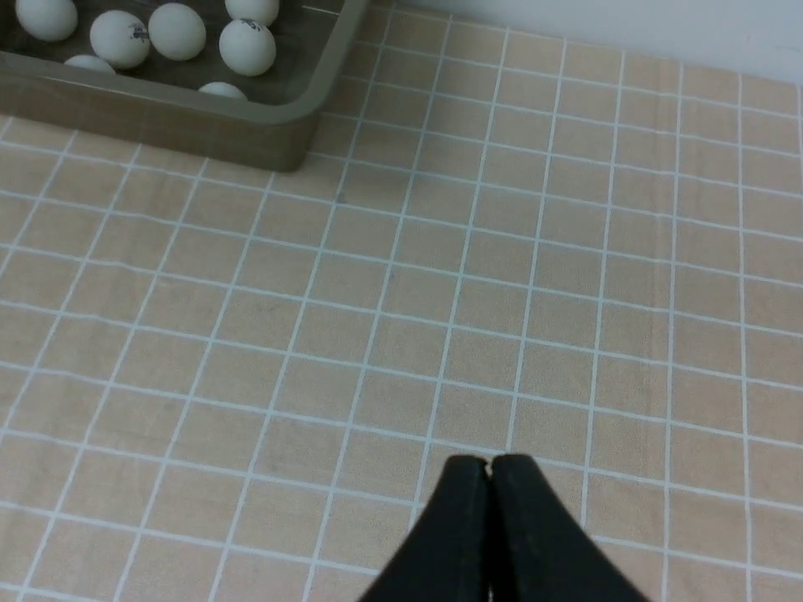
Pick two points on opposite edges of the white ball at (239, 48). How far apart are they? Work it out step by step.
Actual size ≈ 3.9 cm
Edge pixels: (219, 48), (275, 48)
Apparent size = 275 - 219 = 56 px
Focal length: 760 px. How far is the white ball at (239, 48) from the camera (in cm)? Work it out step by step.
Depth = focal length × actual size / apparent size = 760 × 3.9 / 56 = 52.9 cm
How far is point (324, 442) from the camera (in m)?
0.447
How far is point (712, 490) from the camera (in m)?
0.452
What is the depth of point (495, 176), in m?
0.553
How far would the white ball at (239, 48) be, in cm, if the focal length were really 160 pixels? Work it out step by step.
Depth = focal length × actual size / apparent size = 160 × 3.9 / 56 = 11.1 cm
